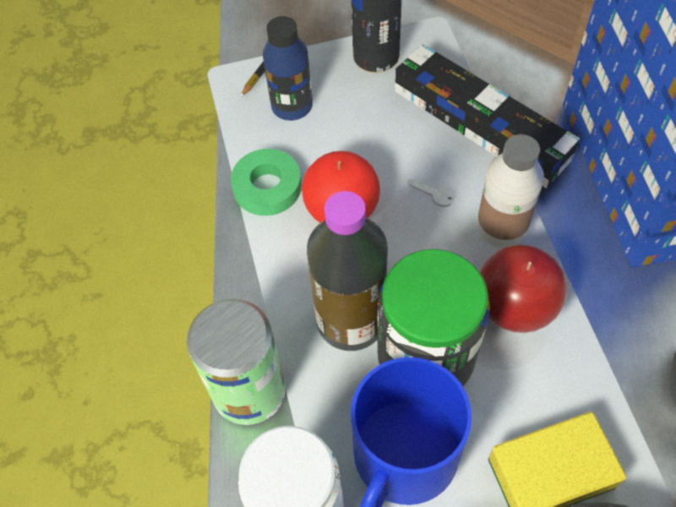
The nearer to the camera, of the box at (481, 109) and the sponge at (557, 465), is the sponge.
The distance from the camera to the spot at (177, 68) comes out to 2120 millimetres.
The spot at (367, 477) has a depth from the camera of 657 millimetres.
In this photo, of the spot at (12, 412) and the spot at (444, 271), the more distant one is the spot at (12, 412).
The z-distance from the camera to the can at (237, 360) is 613 millimetres.
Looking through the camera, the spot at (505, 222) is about 754 millimetres away.
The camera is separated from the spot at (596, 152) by 808 millimetres.
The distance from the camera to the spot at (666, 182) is 676 millimetres.
